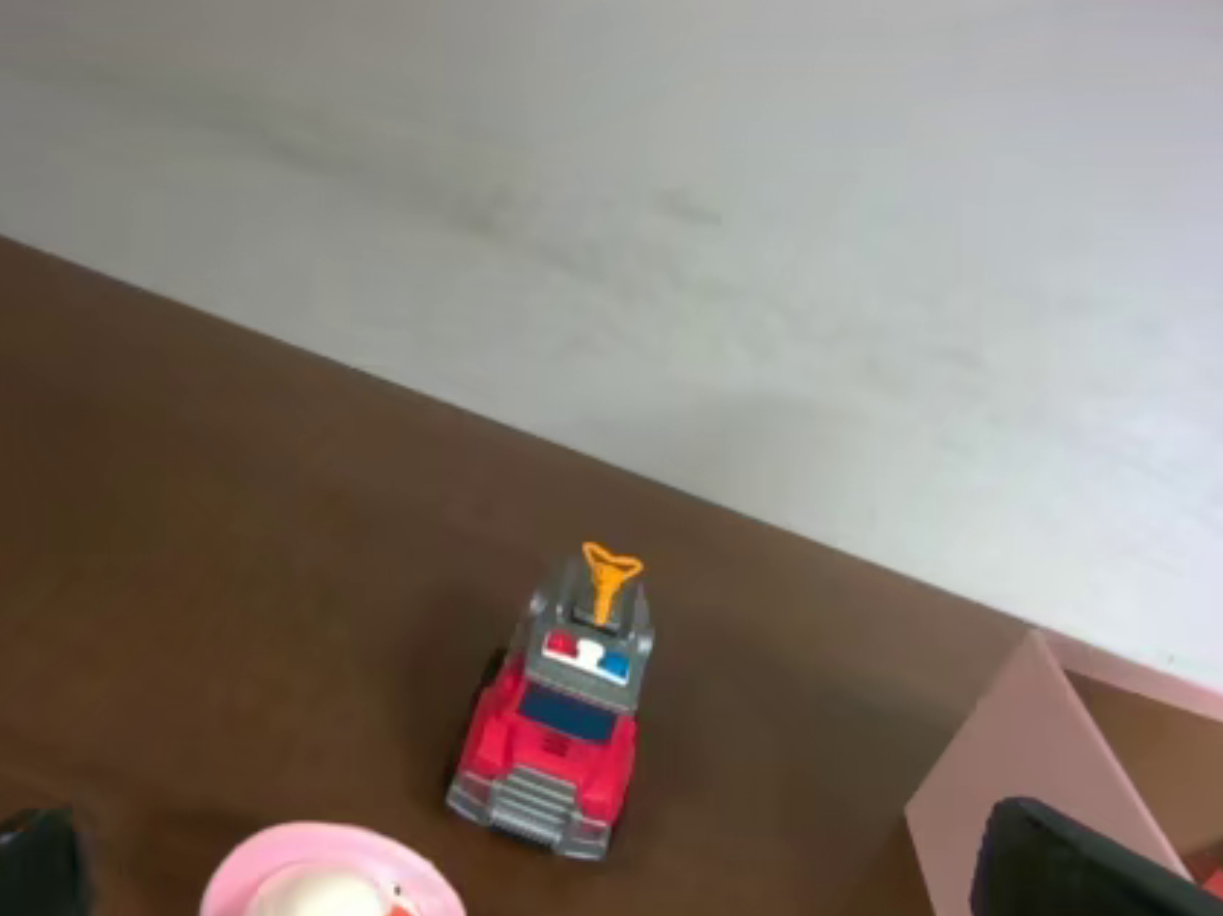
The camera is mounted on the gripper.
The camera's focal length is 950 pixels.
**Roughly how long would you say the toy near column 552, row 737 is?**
10.8 cm

